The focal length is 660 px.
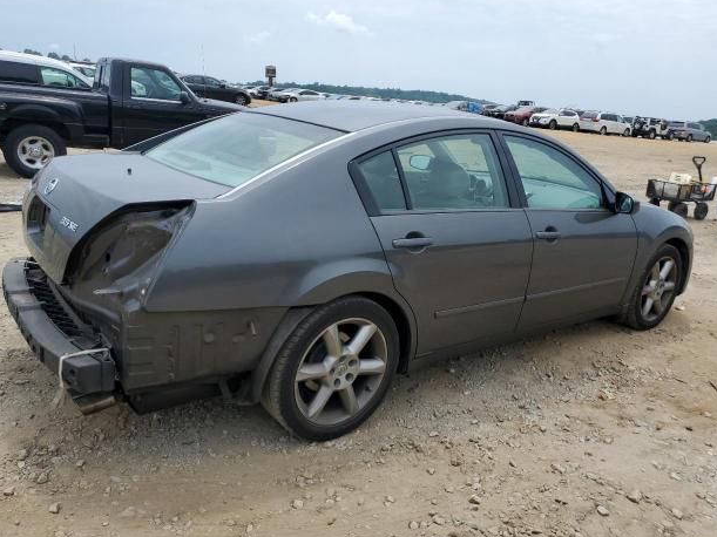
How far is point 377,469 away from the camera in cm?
311

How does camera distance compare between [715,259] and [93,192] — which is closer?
[93,192]

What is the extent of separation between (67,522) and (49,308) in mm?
1028

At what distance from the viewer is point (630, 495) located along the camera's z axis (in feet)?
10.1

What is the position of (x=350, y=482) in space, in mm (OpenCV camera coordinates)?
(-37, 970, 3000)

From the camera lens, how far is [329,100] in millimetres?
4239

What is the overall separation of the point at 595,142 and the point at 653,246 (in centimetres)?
2813

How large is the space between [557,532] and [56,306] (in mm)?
2501

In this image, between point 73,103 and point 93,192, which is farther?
point 73,103

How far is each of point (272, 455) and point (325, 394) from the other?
38cm

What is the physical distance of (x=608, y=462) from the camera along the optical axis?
3346 millimetres

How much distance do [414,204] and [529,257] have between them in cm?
87

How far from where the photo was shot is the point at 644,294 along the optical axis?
16.3 feet

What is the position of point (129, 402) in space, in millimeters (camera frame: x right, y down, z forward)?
(-956, 561, 2761)

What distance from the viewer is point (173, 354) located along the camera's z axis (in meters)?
2.66

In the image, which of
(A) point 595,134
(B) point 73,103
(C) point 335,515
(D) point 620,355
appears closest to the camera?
(C) point 335,515

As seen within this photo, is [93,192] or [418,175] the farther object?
[418,175]

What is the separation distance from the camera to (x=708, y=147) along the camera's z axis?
133 ft

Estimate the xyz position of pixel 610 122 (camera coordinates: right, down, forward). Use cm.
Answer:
(1681, -973, 4418)

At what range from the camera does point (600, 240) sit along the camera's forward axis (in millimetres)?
4330

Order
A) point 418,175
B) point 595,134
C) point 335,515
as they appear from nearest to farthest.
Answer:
point 335,515 → point 418,175 → point 595,134

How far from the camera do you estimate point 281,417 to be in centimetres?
305

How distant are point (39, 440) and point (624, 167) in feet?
61.1
